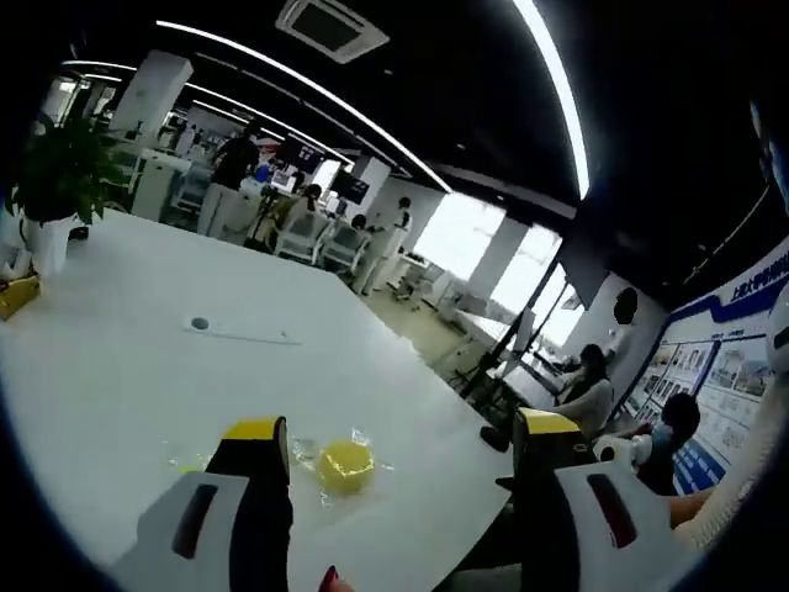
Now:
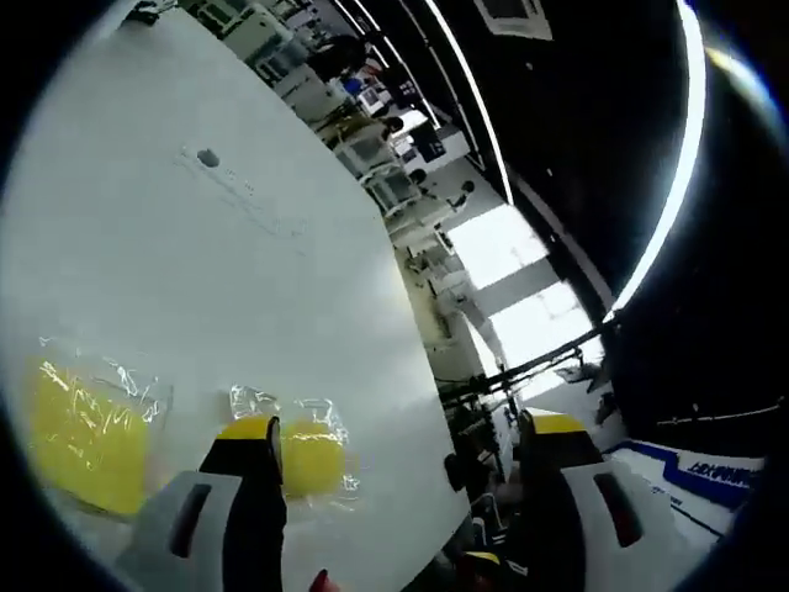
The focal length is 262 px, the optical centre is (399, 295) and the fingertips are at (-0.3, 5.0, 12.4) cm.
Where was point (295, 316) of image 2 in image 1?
[312, 390]
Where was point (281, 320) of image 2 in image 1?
[304, 396]
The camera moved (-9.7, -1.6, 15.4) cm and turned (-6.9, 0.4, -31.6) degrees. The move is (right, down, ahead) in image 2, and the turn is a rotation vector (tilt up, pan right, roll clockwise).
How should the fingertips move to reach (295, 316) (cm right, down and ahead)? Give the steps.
Match in image 1: (312, 390)
Lens distortion: too large to triangulate
Depth by eye ~ 33.2 cm
Right of the camera ~ -14.1 cm
Down from the camera ~ 2.8 cm
From the fingertips = (right, down, depth) - fingertips = (-14.1, 2.8, 33.2) - (-0.3, 5.0, 12.4) = (-13.8, -2.2, 20.8) cm
Would closing now pinch that exact spot? no
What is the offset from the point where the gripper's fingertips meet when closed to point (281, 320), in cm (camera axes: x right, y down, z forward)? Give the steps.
Match in image 1: (304, 396)
Lens distortion: too large to triangulate
Depth by eye ~ 30.4 cm
Right of the camera ~ -14.8 cm
Down from the camera ~ 3.0 cm
From the fingertips = (right, down, depth) - fingertips = (-14.8, 3.0, 30.4) - (-0.3, 5.0, 12.4) = (-14.5, -2.0, 18.0) cm
Would closing now pinch that exact spot? no
